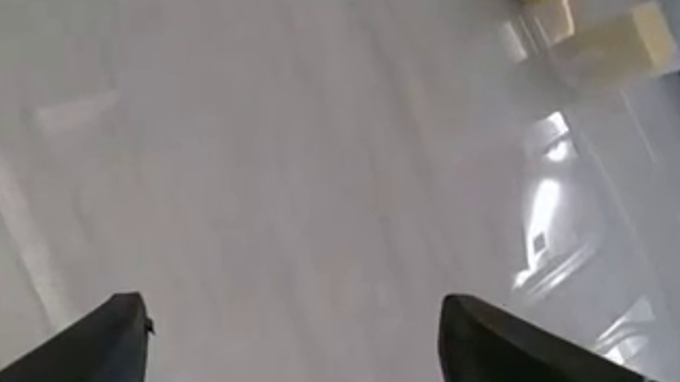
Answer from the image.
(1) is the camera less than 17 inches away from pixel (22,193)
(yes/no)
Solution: Yes.
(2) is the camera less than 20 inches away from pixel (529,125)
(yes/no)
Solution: Yes.
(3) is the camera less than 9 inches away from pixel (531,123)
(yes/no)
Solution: No.
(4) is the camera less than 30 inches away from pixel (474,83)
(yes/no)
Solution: Yes.
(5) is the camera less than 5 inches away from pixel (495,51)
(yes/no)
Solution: No.
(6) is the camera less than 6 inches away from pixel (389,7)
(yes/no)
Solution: No.
